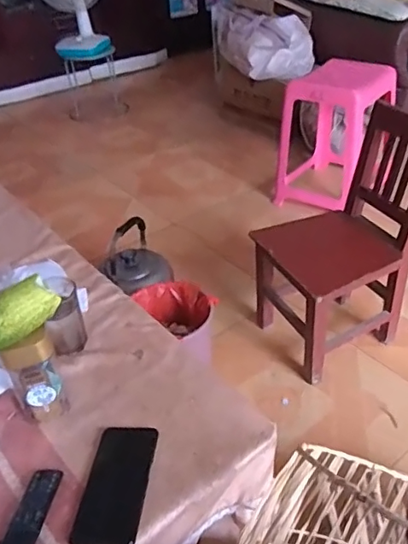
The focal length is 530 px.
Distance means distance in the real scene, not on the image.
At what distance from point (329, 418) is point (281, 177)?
1.048 meters

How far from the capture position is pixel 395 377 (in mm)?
1285

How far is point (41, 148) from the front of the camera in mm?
2504

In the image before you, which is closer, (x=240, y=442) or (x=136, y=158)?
(x=240, y=442)

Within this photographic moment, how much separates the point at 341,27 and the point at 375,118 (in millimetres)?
1196

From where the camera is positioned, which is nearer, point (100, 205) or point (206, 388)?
point (206, 388)

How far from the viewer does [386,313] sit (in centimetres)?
131.7

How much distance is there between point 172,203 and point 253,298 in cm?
69.2

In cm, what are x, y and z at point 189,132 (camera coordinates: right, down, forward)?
(-6.9, -67.7, 264.2)

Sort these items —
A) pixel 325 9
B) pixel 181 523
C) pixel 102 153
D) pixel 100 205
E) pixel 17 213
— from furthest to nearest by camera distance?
pixel 102 153, pixel 325 9, pixel 100 205, pixel 17 213, pixel 181 523

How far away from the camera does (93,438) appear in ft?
2.319

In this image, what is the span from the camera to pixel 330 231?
1.310 meters

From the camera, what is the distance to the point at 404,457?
1.114 meters

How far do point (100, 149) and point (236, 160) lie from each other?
0.666 m

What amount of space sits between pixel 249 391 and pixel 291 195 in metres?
0.965

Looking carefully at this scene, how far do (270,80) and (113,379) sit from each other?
1990 millimetres

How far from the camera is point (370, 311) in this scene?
58.55 inches

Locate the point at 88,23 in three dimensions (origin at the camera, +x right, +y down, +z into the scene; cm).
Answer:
(-55.5, -120.0, 269.2)

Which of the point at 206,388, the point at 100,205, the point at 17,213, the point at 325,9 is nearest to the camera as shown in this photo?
the point at 206,388

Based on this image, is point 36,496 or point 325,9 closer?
point 36,496

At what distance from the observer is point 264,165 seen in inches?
88.86

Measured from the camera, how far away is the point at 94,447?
0.697 m

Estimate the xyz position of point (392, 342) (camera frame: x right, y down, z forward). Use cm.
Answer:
(50.7, 19.1, 137.7)
